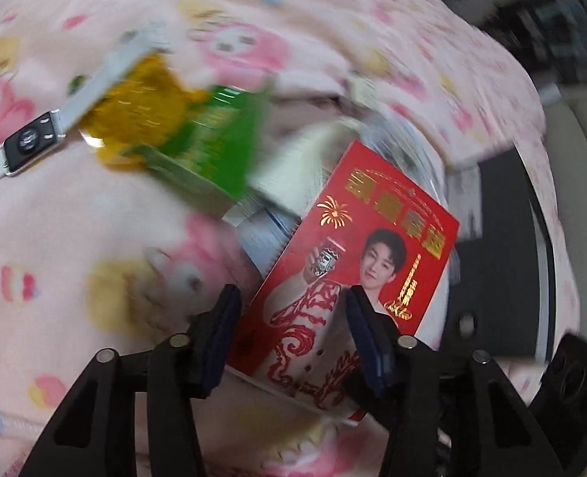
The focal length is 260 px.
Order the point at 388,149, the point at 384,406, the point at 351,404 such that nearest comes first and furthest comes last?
the point at 384,406, the point at 351,404, the point at 388,149

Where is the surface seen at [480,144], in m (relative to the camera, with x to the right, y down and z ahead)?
(0.320, -0.156, 0.342)

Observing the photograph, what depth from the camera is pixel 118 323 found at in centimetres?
9.9

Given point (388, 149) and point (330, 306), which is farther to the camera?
point (388, 149)

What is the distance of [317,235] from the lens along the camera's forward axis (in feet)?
0.406

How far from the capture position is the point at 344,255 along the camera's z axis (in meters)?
0.124

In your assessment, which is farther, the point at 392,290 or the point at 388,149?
the point at 388,149

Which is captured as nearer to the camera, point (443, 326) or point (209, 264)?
point (209, 264)

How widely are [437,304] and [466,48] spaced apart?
794 mm

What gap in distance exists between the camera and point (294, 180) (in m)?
0.125

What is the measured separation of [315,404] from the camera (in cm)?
11.3

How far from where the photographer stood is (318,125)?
0.146 meters

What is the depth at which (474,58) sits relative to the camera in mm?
505

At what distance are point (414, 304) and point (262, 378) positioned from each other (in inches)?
3.40

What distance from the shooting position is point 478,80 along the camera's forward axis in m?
0.451

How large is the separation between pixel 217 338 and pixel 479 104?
0.616m

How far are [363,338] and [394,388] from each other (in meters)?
0.025

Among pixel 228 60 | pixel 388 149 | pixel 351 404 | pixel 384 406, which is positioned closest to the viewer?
pixel 384 406

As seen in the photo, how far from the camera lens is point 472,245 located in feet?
0.726

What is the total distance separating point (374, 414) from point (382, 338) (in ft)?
0.159

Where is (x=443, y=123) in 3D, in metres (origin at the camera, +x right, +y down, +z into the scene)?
(0.199, -0.149, 0.281)

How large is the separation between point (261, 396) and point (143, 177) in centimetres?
13.0

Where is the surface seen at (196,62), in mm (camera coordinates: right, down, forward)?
(-63, -114, 134)
